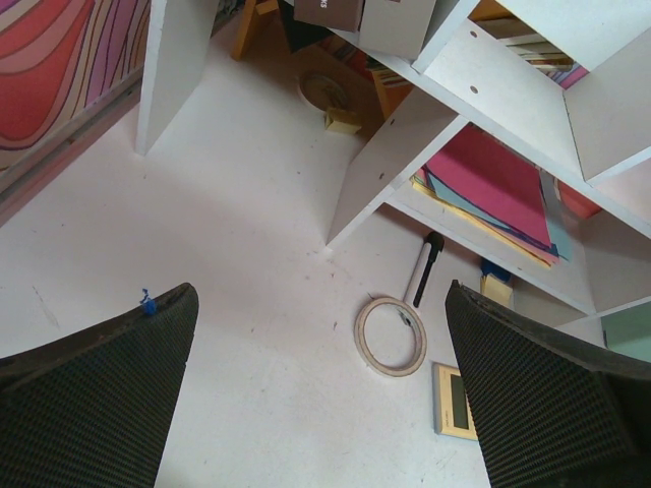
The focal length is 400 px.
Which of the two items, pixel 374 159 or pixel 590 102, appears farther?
pixel 374 159

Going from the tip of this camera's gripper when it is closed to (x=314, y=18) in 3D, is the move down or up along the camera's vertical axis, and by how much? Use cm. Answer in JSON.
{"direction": "up", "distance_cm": 16.0}

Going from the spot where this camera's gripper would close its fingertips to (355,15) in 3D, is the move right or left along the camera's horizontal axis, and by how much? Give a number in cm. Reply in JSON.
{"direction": "right", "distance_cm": 2.0}

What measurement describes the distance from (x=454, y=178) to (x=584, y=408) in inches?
16.24

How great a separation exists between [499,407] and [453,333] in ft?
0.130

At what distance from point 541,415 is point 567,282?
48.1 cm

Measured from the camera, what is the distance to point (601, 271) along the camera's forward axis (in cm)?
51.0

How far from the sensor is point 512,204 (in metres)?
0.490

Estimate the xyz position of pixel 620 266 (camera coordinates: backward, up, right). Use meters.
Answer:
(-0.493, -0.029, 0.368)

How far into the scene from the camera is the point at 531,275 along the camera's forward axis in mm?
464

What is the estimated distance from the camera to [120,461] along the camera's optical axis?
95 mm

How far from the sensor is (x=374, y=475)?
0.397 meters

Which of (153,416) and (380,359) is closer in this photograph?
(153,416)

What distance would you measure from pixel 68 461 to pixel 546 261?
0.515 metres

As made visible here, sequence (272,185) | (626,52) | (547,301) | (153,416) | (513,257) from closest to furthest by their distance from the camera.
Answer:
(153,416) → (626,52) → (513,257) → (272,185) → (547,301)

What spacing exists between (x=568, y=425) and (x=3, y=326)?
39.4cm

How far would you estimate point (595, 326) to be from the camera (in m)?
0.687

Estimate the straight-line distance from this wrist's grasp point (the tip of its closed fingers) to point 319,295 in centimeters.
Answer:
32.1

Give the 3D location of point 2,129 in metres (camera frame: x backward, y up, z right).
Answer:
(-0.385, 0.111, -0.315)

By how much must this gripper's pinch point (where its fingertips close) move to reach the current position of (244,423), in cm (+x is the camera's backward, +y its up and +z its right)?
(-21.7, -14.8, -7.3)

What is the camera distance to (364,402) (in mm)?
429

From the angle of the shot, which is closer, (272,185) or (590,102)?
(590,102)

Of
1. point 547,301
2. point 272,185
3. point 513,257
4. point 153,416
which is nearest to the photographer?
point 153,416

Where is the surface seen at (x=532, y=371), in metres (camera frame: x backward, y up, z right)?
(-0.085, -0.028, 0.045)

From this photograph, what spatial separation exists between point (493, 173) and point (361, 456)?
0.367 meters

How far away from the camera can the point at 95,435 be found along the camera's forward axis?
85 millimetres

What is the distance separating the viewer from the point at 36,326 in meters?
0.330
